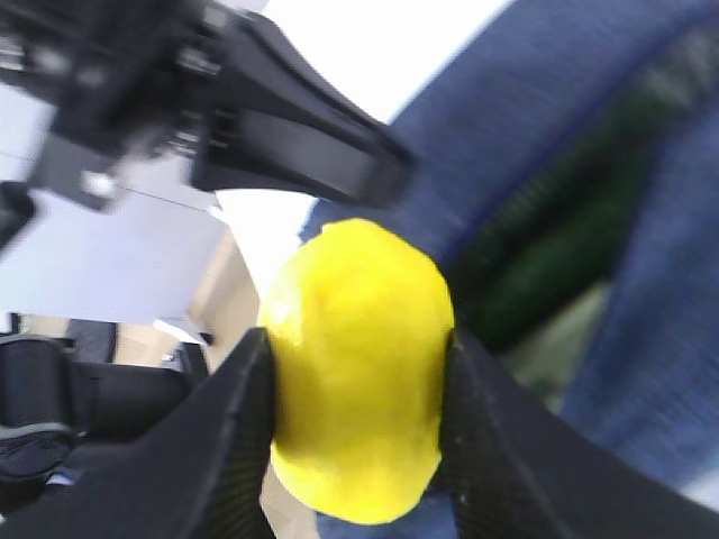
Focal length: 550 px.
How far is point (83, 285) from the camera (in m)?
1.734
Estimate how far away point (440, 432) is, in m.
0.113
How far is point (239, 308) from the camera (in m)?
1.852
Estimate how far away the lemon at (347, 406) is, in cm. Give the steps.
Real size ≈ 6.0 cm
Edge pixels: (336, 515), (366, 221)
Apparent size = √((366 − 336)² + (515 − 221)²) = 296 px
Depth = focal length × real size ÷ apparent size = 550 × 6.0 ÷ 296 = 11.1 cm
